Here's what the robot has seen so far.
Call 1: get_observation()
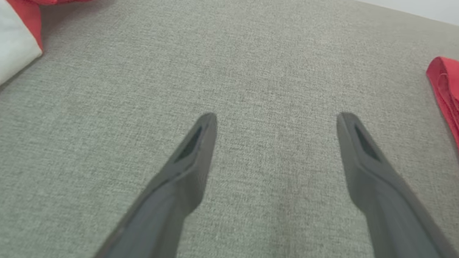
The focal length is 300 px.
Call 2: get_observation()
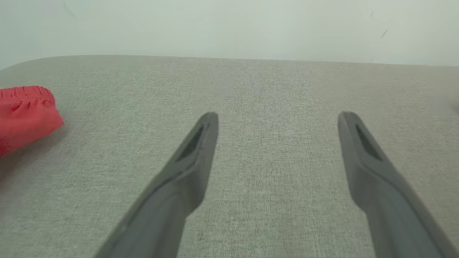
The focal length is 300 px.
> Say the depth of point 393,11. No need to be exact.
49 centimeters
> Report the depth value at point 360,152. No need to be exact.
8 centimeters
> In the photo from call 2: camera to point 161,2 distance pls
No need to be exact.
53 centimeters
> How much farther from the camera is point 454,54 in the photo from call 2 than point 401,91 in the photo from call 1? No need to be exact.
30 centimeters
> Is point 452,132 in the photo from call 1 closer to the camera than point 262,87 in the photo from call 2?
yes
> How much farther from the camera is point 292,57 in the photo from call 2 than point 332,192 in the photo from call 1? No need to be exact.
40 centimeters
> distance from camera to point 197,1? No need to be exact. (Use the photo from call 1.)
29 centimeters
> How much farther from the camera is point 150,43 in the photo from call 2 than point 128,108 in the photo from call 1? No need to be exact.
38 centimeters
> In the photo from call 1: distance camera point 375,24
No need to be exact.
31 centimeters
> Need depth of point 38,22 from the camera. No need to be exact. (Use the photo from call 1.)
21 centimeters
